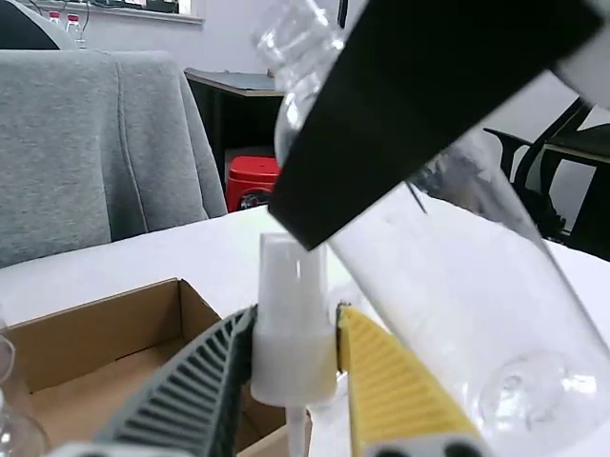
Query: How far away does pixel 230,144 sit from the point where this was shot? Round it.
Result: Around 169 centimeters.
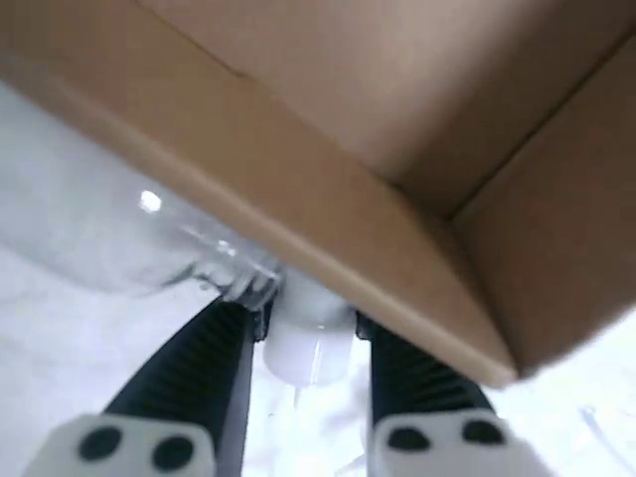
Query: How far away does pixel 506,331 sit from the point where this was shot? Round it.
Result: Around 7 centimeters.
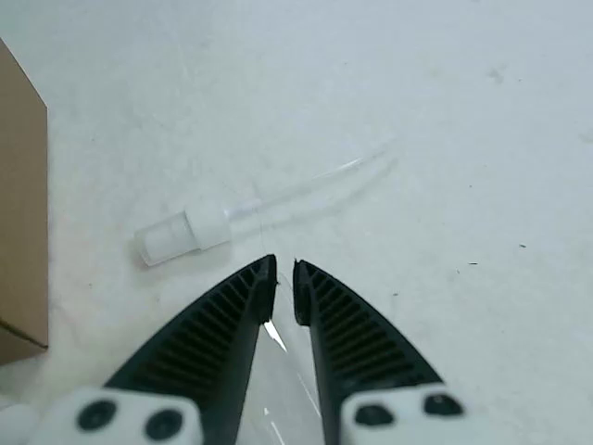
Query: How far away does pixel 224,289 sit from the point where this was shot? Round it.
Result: Around 12 centimeters.
